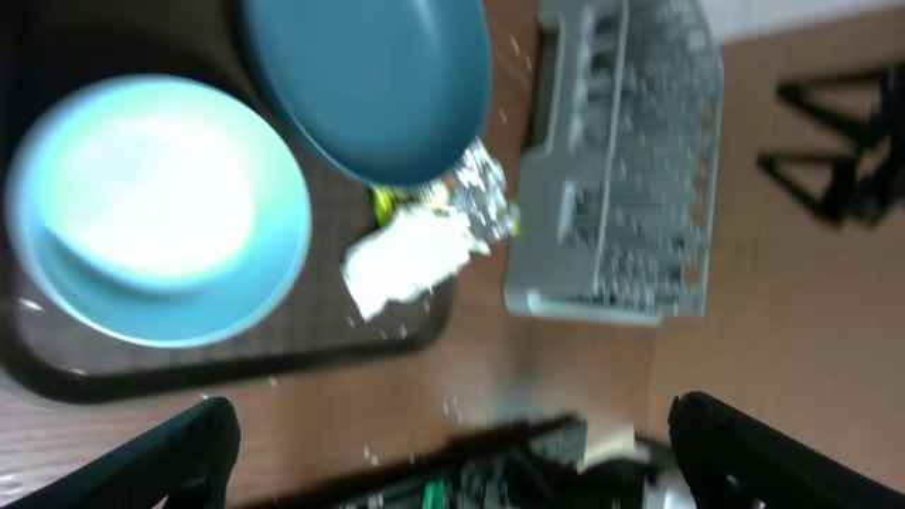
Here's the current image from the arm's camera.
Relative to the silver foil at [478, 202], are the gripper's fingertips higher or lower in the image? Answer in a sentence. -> The gripper's fingertips are lower in the image.
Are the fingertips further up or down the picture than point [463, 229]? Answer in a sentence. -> The fingertips are further down in the picture.
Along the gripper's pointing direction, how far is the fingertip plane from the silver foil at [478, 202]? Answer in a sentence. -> For the fingertips to be even with the silver foil at [478, 202], the arm must advance 313 millimeters.
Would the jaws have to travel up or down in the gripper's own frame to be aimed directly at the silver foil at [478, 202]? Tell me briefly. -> The gripper should go down.
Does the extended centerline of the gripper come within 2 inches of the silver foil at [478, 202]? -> no
